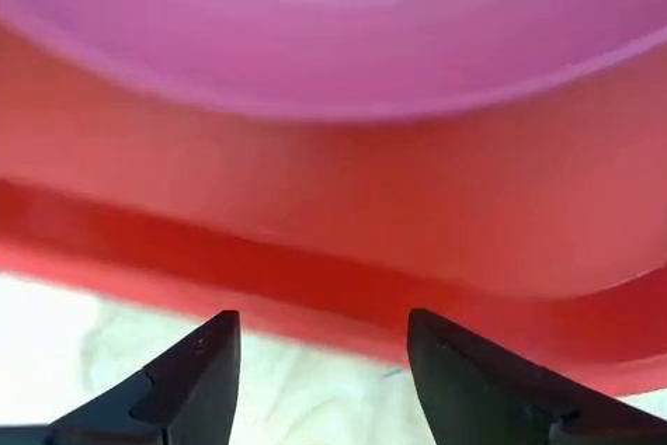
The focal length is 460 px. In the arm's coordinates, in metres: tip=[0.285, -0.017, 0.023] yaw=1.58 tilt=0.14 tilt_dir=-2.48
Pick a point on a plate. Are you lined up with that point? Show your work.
Plate: at (365, 56)
Spot straight below the gripper: (325, 334)
Gap right in the picture ≈ 0.009 m
Gap up in the picture ≈ 0.065 m
Picture right, in the arm's axes = (cos(yaw), sin(yaw)) = (cos(1.58), sin(1.58)) = (-0.009, 1.000)
Picture up, in the arm's axes = (-sin(yaw), cos(yaw)) = (-1.000, -0.009)
Move = gap right × picture right + gap up × picture up = 0.009 × (-0.009, 1.000) + 0.065 × (-1.000, -0.009) = (-0.065, 0.008) m
New position = tip + move = (0.285, -0.017) + (-0.065, 0.008) = (0.220, -0.009) m
Length of the move = √((-0.065)² + 0.008²) = 0.065 m
Lined up (within 0.02 m)? 0.065 ≥ 0.02, so no
